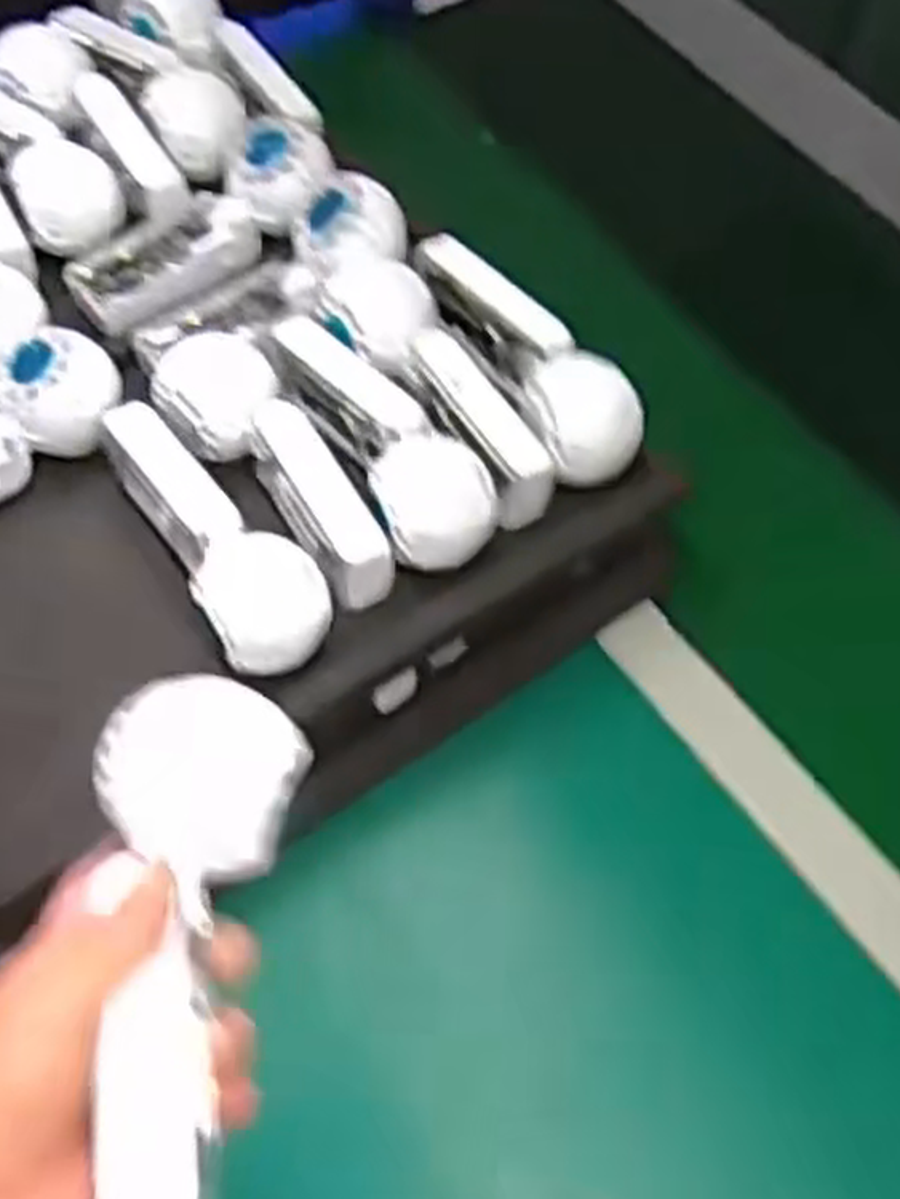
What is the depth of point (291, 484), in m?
0.62
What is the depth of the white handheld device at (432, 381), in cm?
66.0
